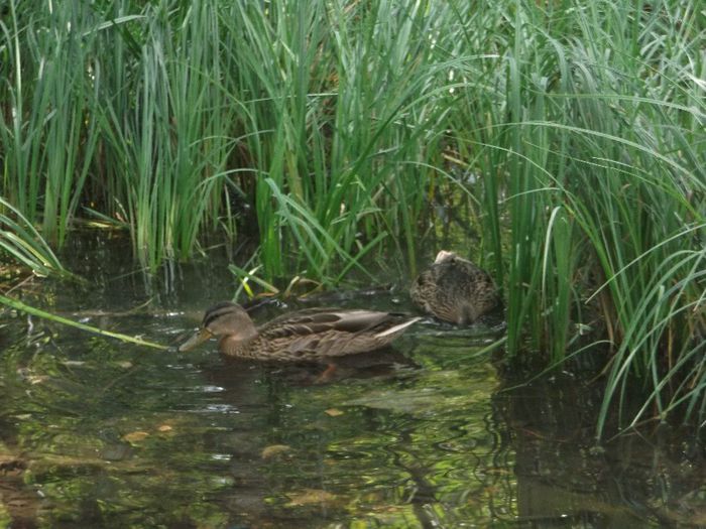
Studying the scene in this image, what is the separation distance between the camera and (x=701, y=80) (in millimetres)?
12289

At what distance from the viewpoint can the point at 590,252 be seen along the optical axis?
13195mm

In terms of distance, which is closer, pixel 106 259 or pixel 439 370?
pixel 439 370

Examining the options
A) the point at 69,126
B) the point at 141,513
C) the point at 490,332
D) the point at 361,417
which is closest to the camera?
the point at 141,513

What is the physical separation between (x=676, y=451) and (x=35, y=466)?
2.53 m

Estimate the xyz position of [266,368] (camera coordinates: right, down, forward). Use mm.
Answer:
(-443, 534, 14375)

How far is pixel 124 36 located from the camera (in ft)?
55.0

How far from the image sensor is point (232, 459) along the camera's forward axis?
11078mm

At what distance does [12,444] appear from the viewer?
11.4 m

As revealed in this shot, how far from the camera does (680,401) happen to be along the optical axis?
11.1 metres

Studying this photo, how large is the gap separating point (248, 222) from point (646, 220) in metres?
6.67

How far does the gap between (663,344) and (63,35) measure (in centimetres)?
483

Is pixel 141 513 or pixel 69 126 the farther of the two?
pixel 69 126

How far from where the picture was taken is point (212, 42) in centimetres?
1647

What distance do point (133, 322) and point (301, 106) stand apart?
5.40ft

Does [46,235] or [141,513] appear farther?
[46,235]

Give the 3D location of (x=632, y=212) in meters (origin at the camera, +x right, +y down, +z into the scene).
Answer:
(1.23, -0.23, 12.25)

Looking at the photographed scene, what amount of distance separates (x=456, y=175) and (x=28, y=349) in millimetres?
6150

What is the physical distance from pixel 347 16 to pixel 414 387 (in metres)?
4.51

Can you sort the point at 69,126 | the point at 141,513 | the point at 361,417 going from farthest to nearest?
the point at 69,126
the point at 361,417
the point at 141,513

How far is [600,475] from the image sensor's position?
35.2 feet

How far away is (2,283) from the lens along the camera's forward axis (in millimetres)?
15961

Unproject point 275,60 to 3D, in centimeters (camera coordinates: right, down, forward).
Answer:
(-44, -115, 1585)
